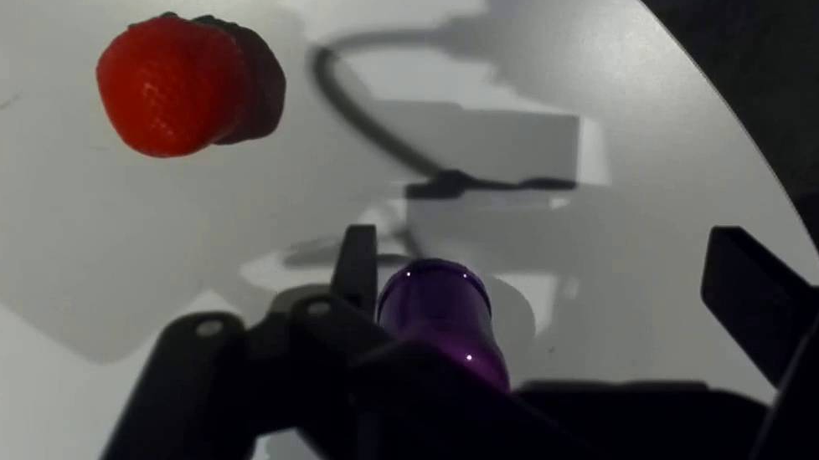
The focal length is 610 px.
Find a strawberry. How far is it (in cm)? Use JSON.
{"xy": [192, 82], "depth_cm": 18.3}
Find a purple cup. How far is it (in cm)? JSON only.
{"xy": [434, 308], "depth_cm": 21.5}
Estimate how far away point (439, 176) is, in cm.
23.6
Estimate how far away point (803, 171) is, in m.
1.035
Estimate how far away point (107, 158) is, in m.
0.231
